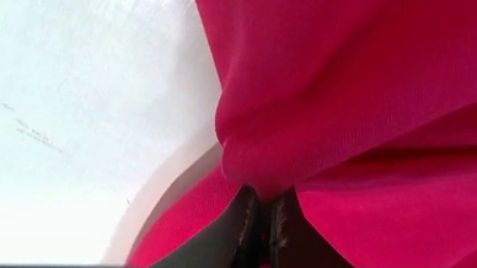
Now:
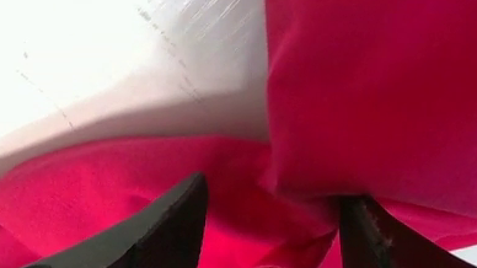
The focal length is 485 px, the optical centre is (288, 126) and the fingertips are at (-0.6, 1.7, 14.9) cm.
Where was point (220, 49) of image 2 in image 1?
[52, 82]
